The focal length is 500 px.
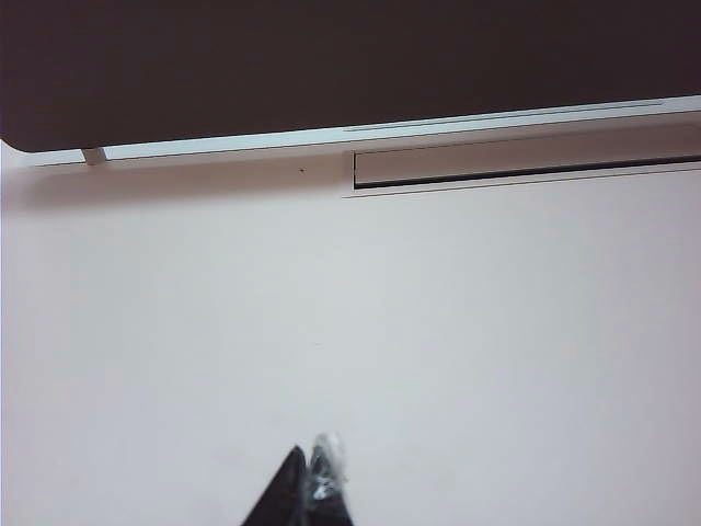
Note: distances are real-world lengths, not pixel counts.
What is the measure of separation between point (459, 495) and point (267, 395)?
11.7 centimetres

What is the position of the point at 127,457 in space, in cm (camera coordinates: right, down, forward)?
(-11.8, 10.1, 25.8)

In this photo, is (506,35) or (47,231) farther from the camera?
(506,35)

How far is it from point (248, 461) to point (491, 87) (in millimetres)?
476

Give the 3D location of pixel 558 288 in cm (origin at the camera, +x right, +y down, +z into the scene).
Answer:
(13.9, 1.9, 34.4)

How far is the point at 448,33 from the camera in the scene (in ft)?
1.736

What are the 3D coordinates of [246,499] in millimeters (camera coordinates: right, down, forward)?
(-51, 111, 234)

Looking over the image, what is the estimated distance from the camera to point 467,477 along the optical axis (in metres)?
0.234

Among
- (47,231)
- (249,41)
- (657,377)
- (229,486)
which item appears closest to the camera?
(229,486)

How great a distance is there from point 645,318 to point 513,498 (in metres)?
0.158

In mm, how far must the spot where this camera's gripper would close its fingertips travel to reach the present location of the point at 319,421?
179

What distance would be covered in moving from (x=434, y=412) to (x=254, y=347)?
0.121 m

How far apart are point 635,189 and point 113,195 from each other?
0.515 metres

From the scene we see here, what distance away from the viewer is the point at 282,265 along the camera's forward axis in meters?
0.395

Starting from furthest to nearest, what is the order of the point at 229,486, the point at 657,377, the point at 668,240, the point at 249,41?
the point at 249,41
the point at 668,240
the point at 657,377
the point at 229,486

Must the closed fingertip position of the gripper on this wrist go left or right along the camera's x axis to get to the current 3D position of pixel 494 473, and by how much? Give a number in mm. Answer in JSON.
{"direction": "right", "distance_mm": 74}

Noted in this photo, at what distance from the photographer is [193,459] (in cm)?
25.4

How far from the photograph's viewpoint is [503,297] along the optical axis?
34.1 centimetres

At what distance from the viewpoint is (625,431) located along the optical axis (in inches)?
9.75

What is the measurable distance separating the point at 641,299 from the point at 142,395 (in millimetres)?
317

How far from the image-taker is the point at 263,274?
38.7cm

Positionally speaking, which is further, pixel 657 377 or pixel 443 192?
pixel 443 192

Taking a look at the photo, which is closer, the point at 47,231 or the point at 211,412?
the point at 211,412

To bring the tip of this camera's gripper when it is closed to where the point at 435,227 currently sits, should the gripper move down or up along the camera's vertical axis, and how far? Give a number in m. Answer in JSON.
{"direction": "up", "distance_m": 0.066}

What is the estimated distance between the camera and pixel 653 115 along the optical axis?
58.8cm

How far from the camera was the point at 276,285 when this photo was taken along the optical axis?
374 millimetres

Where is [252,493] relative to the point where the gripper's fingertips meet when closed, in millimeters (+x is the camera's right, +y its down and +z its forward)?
(-40, 72, 140)
